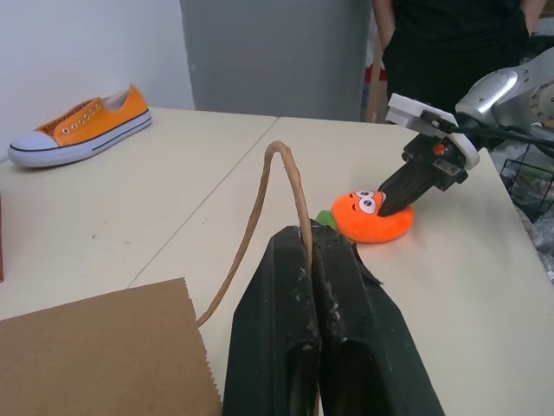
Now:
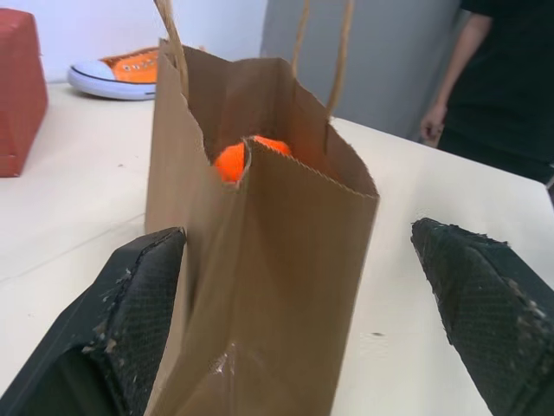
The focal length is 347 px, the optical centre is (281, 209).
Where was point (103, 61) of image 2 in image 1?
[40, 130]
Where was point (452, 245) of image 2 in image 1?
on the gripper
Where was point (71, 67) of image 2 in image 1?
[10, 146]
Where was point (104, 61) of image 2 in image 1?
[41, 130]
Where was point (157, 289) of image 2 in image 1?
on the gripper
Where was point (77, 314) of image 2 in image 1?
on the gripper
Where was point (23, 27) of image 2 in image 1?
out of view
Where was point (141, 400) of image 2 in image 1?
on the gripper
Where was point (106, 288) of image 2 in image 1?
on the gripper
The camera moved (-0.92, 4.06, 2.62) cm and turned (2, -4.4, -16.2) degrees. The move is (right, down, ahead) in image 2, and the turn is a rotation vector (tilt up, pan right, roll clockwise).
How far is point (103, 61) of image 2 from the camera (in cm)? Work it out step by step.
In image 1: (40, 130)
Lens distortion: small
Without the rotation = (40, 130) rotated by (-2, 4.4, 16.2) degrees = (107, 89)
Shift in y = 89 - 61 = 28 px
Pixels from centre = 89 - 209 = -120 px
Depth = (focal length * move down - pixels from centre * move ahead) / shift = (347 * 4.06 - (-120) * 2.62) / 28 = (1408.82 - (-314.4)) / 28 = 1723.22 / 28 = 61.5 cm
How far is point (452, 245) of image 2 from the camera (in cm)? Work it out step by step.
In image 1: it moves with the camera, so can't triangulate
Estimated depth ≈ 8.3 cm
